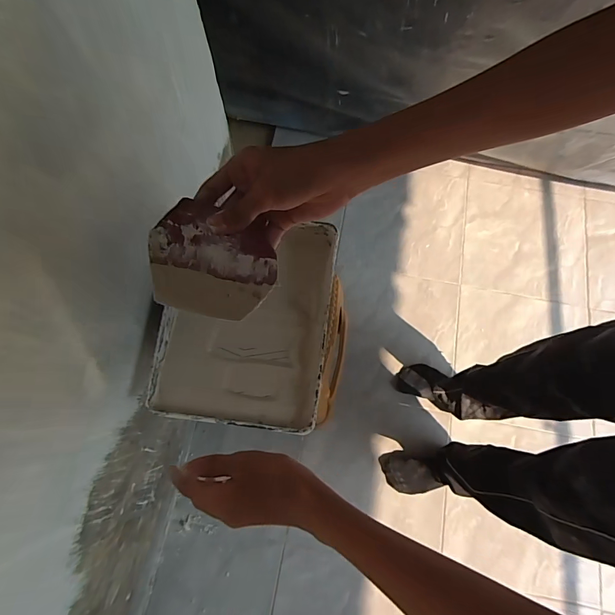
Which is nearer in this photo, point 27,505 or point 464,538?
point 27,505

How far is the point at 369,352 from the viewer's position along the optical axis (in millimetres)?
1104

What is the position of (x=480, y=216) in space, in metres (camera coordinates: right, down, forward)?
(0.587, -0.309, 1.284)

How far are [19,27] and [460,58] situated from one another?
32.12 inches

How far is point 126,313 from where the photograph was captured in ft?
1.903

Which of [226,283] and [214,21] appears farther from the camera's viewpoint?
[214,21]

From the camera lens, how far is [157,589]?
2.999ft

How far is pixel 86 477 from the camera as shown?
55.1 centimetres

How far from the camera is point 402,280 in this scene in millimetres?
1175

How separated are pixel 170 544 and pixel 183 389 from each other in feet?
2.011

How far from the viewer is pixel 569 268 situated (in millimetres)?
1183

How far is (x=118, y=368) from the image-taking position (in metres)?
0.577

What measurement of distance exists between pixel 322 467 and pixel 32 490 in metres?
0.708

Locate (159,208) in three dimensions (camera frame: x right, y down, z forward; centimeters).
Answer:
(-22.9, -15.3, 58.5)

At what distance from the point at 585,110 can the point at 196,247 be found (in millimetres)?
302

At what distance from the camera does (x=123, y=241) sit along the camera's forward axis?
53.4 cm

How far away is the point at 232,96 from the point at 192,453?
3.505ft

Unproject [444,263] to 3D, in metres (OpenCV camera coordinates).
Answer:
(0.432, -0.140, 1.191)

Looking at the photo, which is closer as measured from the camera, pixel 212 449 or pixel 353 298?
pixel 212 449

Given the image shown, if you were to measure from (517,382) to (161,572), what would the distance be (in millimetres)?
940

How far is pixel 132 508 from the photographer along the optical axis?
0.726 meters

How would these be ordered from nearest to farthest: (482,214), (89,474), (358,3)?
(89,474), (358,3), (482,214)

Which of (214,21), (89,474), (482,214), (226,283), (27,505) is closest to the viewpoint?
(226,283)
